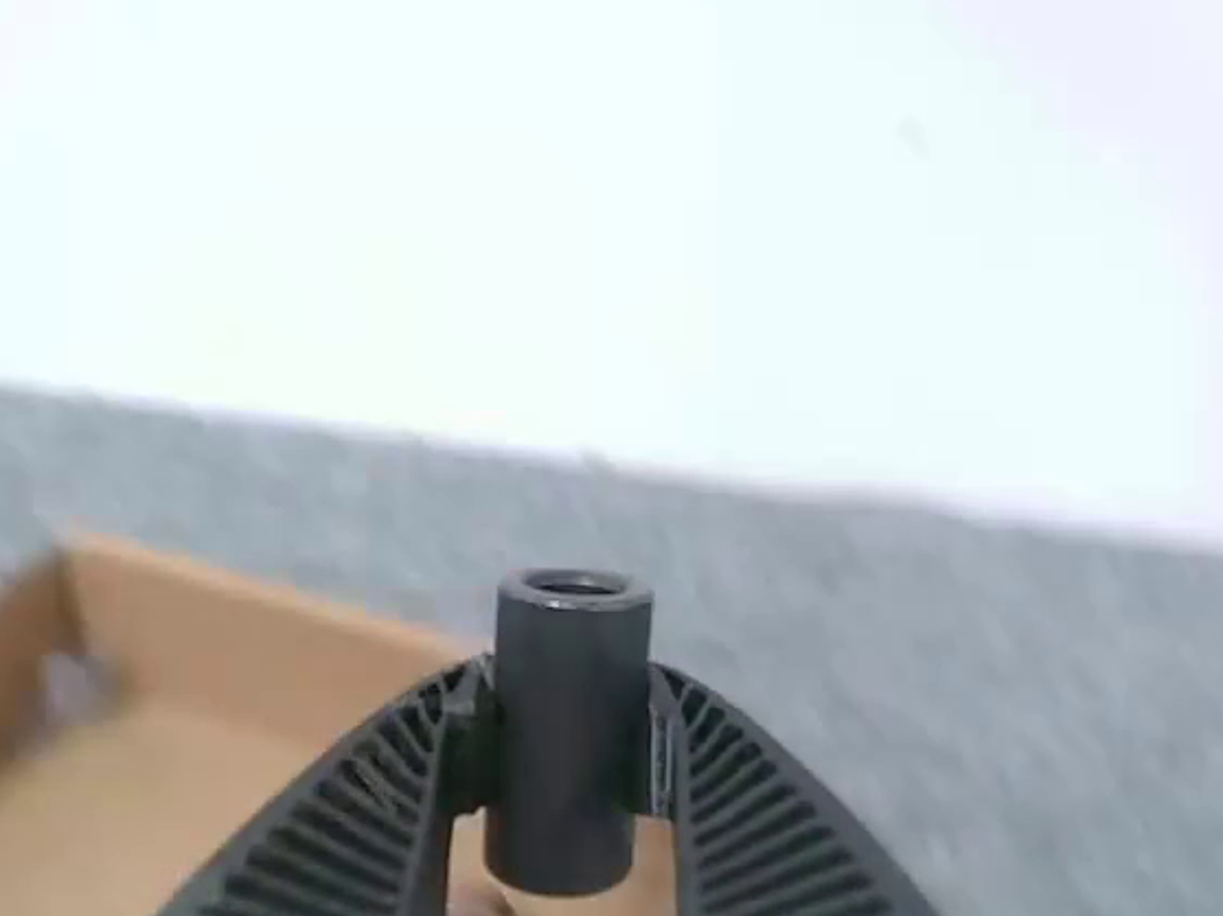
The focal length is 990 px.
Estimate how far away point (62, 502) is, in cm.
36.6
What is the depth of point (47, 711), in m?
0.26
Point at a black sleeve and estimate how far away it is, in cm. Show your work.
Position in the image: (570, 746)
Edges: (498, 730), (649, 735)
Size in the image = √((649 − 498)² + (735 − 730)²) = 151 px
Real size ≈ 1.8 cm
Depth = focal length × real size / size in the image = 990 × 1.8 / 151 = 11.8 cm
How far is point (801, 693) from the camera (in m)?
0.32
